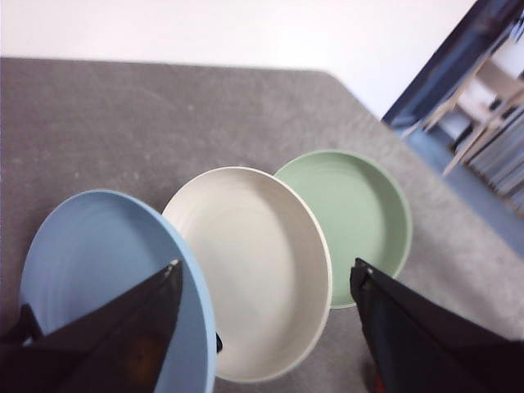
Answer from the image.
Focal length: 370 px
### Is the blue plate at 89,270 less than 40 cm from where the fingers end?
Yep.

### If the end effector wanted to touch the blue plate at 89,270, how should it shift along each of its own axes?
Left by 14.8 cm, down by 9.4 cm, forward by 15.4 cm.

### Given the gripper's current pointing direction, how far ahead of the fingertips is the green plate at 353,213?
35.1 cm.

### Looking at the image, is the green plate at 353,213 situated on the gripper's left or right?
Right.

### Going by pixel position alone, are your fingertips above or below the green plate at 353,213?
Below.

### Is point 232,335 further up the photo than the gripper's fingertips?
Nope.

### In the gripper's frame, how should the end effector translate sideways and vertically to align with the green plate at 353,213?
Right by 11.6 cm, down by 12.6 cm.

